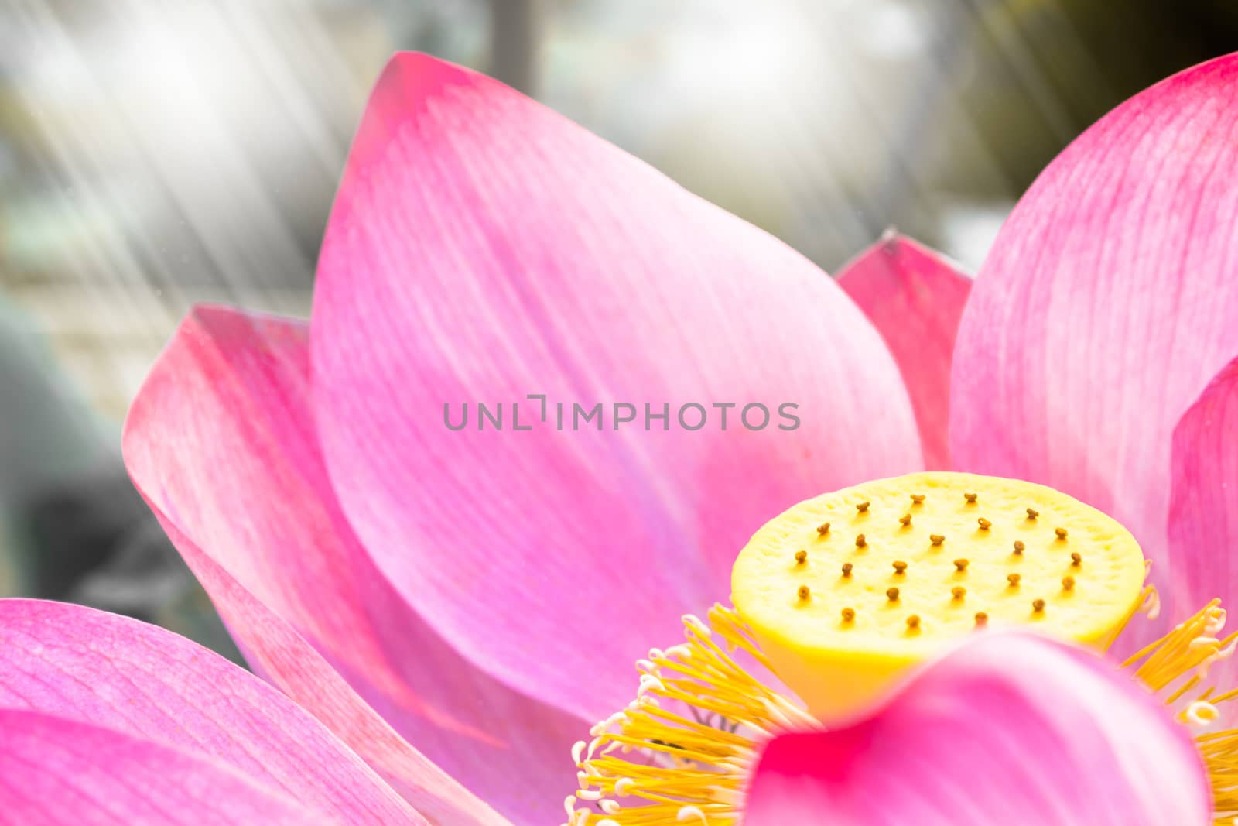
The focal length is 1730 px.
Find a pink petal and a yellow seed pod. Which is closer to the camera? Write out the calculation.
Pink petal: at (586, 327), depth ≈ 18.2 cm
Yellow seed pod: at (928, 580), depth ≈ 14.5 cm
Comparison: 14.5 < 18.2
Closer: yellow seed pod
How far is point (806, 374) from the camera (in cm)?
17.9
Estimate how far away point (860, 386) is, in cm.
17.8
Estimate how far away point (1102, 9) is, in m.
0.216
